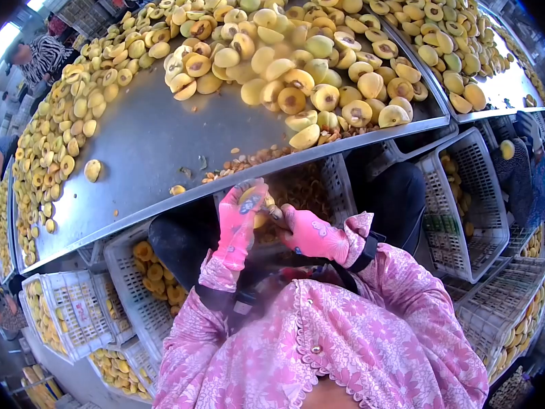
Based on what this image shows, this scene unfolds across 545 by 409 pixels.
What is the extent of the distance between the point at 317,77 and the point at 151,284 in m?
0.927

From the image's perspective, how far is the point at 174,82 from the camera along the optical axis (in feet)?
1.398

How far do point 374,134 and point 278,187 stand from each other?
17.25 inches

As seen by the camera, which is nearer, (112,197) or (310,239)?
(310,239)

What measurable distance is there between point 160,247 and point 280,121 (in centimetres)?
37.2

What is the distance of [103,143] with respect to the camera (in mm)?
523

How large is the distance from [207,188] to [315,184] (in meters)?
0.465

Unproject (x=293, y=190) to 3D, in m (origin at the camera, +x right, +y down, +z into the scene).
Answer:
(0.075, -0.052, 0.751)

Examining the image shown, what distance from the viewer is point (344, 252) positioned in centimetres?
29.0

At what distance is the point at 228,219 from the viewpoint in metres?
0.310

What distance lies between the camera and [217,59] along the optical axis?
402 mm

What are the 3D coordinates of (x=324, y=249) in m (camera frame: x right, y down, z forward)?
(0.079, 0.067, 0.305)

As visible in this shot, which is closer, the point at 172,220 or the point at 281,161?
the point at 281,161

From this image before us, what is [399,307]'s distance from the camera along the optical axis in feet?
0.891

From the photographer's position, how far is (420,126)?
0.350m

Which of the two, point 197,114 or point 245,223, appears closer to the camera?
point 245,223

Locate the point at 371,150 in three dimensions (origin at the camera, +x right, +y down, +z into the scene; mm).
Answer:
(381, -208, 720)

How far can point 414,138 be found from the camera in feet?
2.465

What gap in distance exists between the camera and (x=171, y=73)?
0.433 metres

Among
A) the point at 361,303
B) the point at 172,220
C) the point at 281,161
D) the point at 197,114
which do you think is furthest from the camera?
the point at 197,114

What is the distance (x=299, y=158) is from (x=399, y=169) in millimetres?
226

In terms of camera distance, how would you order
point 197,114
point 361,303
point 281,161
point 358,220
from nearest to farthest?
point 361,303 < point 358,220 < point 281,161 < point 197,114

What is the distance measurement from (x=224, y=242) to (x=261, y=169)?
0.150m
